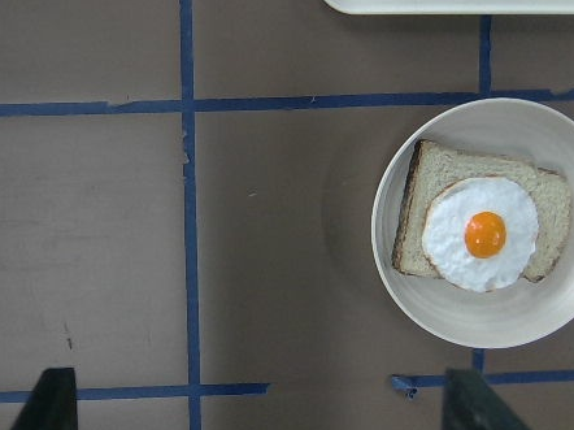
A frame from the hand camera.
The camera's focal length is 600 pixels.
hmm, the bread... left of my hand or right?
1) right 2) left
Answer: 1)
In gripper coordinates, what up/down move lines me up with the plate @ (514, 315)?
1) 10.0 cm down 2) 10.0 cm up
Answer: 1)
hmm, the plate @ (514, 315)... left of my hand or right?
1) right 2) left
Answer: 1)
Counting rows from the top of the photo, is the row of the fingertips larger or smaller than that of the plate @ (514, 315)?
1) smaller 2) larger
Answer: 2)
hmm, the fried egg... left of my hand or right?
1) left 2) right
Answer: 2)
